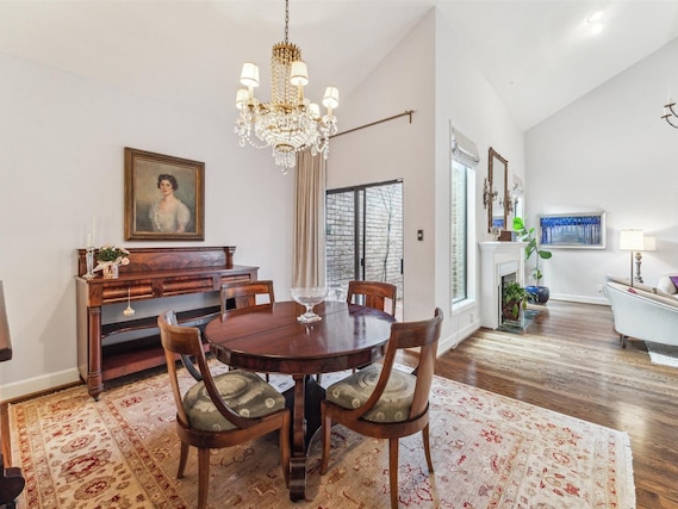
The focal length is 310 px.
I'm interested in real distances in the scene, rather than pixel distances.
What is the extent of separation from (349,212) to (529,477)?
3.26 meters

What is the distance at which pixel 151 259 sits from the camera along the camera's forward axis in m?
3.14

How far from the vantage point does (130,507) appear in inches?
57.8

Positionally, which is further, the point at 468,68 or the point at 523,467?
the point at 468,68

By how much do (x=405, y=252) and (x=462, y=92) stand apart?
225cm

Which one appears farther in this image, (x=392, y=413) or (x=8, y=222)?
(x=8, y=222)

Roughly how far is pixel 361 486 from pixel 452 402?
1170 millimetres

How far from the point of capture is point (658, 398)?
263 centimetres

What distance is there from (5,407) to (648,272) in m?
8.98

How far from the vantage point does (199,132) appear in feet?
11.7

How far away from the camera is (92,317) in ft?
8.03

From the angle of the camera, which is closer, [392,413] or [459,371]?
[392,413]

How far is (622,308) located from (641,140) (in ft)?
13.7

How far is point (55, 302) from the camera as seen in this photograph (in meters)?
2.63

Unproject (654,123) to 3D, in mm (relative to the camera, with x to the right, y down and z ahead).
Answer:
(5667, -2359, 5832)

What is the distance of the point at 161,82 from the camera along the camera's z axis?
10.1 feet

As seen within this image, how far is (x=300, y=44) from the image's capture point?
10.8 feet

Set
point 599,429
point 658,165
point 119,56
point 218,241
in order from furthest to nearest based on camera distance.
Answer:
point 658,165, point 218,241, point 119,56, point 599,429

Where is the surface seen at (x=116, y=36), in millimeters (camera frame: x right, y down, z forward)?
(-1861, -1817, 2563)

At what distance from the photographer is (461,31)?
377 centimetres

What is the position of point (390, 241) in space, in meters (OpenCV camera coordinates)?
(0.66, -0.17, 4.13)

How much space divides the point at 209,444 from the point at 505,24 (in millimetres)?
4917

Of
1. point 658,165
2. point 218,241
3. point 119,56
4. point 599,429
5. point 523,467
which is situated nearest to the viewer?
point 523,467
